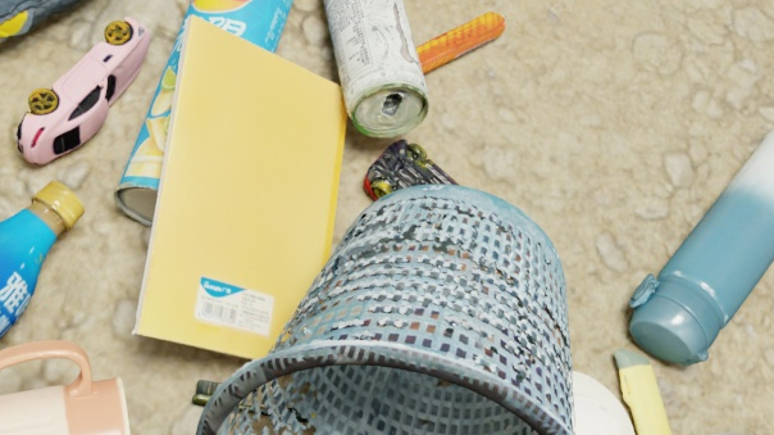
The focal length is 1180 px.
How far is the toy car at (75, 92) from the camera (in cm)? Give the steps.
Edge pixels: (18, 150), (149, 36)
Physical size ≈ 11.6 cm
Size in pixels = √((149 − 18)² + (150 − 36)²) = 174 px
Distance = focal length × physical size ÷ size in pixels = 1180 × 11.6 ÷ 174 = 78.7 cm
